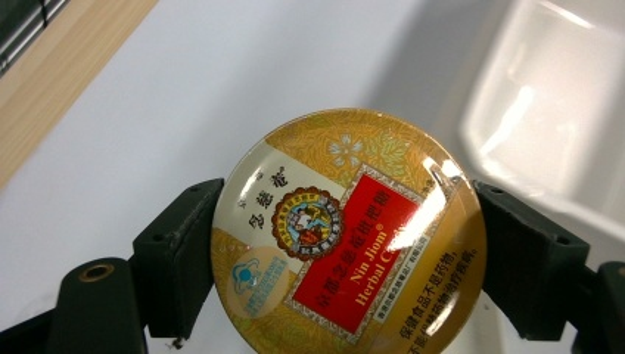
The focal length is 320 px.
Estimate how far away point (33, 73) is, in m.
0.285
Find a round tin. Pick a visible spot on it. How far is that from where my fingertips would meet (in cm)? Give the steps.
Where the fingertips would meet: pixel (339, 198), depth ~ 11.4 cm
Round tin: pixel (348, 242), depth ~ 6.9 cm
Ahead = object depth - fingertip depth = 6.9 - 11.4 = -4.5 cm
Right of the fingertips ~ -0.2 cm
Down from the fingertips ~ 0.7 cm
Distance = sqrt(ahead**2 + right**2 + down**2) = sqrt((-4.5)**2 + (-0.2)**2 + 0.7**2) = 4.6 cm
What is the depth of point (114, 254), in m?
0.262
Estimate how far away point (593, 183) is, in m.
0.270
